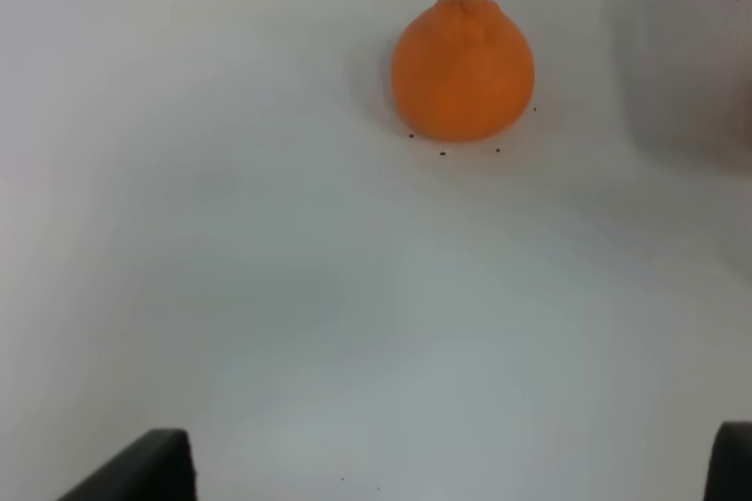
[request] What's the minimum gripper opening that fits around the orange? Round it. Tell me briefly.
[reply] The orange: about 3 in.
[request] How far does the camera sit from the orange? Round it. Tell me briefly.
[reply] The camera is 17 in from the orange.
